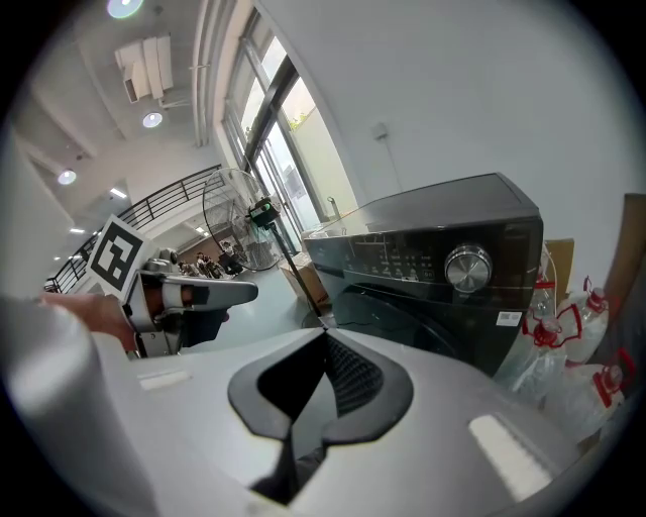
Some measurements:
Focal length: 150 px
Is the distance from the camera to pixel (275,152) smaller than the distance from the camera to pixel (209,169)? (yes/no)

Yes.

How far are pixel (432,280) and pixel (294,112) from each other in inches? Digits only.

85.4

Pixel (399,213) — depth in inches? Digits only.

12.6

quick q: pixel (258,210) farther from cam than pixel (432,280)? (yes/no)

Yes.

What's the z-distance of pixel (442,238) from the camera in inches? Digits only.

7.0

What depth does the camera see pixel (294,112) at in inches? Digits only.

55.8

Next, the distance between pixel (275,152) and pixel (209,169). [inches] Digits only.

103.4

